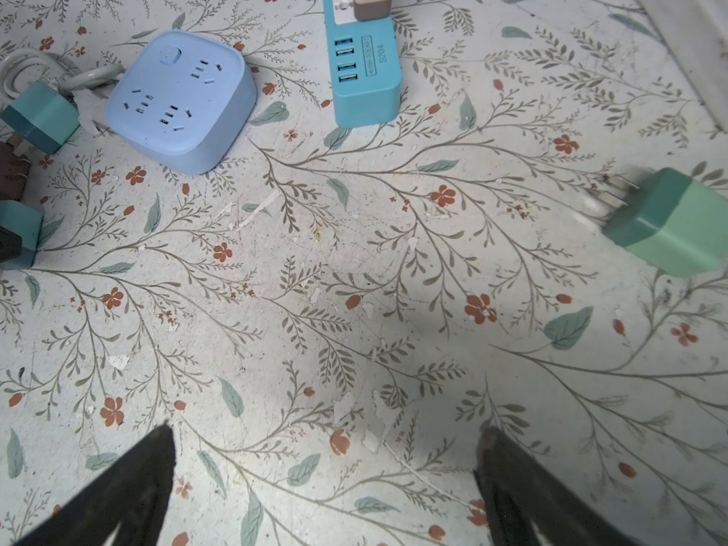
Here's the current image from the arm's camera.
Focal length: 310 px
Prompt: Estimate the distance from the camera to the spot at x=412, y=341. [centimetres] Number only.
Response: 20.2

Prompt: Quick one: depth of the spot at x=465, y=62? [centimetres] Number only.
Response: 25.1

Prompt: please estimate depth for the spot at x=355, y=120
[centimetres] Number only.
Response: 23.2

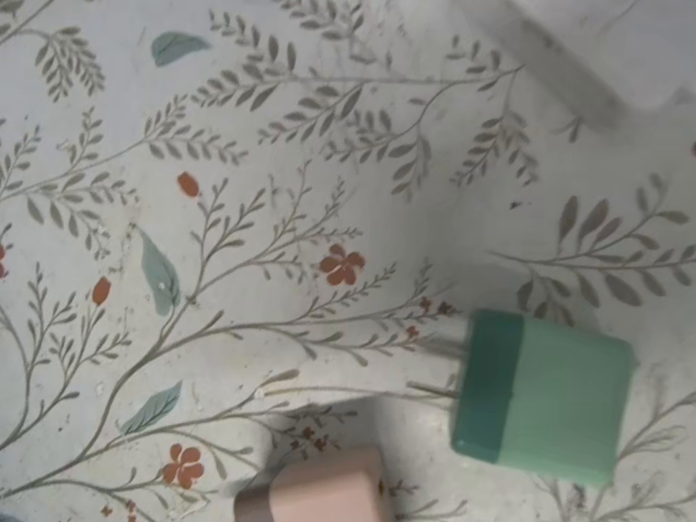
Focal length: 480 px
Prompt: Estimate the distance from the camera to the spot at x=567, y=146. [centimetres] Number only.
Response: 15.8

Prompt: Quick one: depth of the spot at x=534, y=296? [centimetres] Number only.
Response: 15.7

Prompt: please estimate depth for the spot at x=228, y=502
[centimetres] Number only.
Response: 17.3

